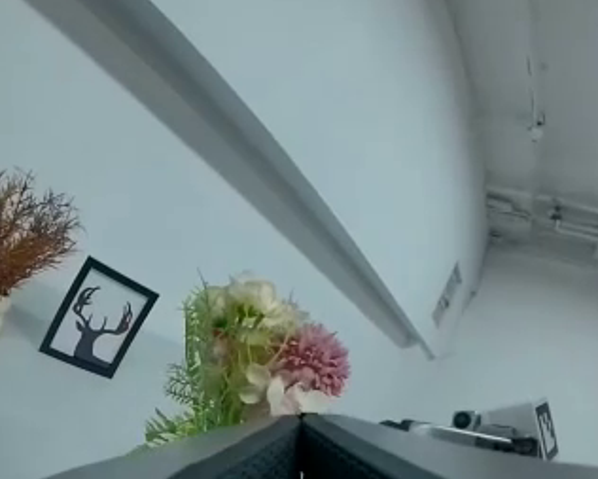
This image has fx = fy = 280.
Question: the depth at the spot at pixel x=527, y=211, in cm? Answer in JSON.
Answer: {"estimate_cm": 229.7}

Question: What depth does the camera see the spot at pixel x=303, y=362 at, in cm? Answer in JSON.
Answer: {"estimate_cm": 17.9}

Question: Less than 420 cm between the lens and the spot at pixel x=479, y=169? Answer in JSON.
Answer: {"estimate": true}

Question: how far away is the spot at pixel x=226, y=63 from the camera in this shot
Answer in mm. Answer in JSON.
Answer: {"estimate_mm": 710}

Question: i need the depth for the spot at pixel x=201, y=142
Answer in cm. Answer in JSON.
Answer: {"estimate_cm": 86.5}

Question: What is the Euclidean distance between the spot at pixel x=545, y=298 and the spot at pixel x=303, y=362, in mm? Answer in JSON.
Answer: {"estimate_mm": 3307}

